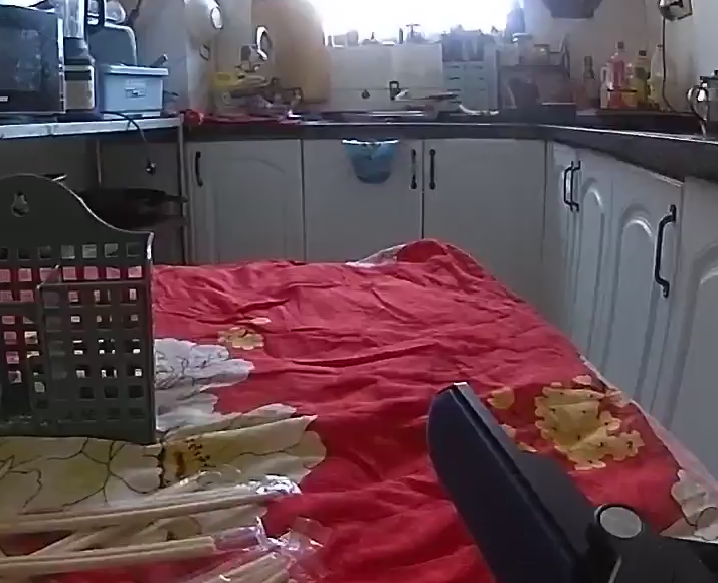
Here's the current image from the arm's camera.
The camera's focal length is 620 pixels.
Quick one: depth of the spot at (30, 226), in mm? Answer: Approx. 350 millimetres
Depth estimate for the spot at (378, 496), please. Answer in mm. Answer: Approx. 309 millimetres
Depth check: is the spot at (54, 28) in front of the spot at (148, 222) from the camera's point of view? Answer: Yes
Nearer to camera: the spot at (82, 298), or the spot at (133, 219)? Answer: The spot at (82, 298)
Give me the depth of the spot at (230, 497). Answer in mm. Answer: Approx. 297 millimetres
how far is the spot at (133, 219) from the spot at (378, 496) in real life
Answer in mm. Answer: Approx. 1746 millimetres
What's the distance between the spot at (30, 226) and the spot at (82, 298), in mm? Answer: Approx. 86 millimetres
